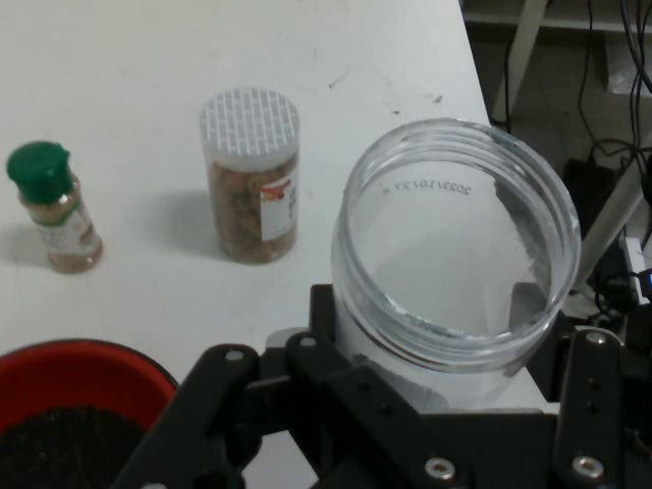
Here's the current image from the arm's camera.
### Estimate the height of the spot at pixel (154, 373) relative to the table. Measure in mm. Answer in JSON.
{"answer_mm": 60}

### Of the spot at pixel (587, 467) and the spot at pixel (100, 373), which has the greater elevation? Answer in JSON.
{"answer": "spot at pixel (587, 467)"}

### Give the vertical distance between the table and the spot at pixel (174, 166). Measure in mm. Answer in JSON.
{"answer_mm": 0}

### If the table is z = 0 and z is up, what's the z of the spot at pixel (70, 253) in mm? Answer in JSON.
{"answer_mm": 23}

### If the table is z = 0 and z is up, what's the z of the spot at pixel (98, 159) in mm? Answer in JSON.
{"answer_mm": 0}

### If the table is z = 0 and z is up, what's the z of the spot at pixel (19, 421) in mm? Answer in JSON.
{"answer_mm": 21}

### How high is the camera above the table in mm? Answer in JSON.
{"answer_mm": 381}

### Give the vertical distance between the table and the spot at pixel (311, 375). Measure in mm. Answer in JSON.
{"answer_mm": 262}

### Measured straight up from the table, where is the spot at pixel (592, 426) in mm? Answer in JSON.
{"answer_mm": 280}

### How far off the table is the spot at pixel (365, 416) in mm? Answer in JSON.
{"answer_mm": 279}

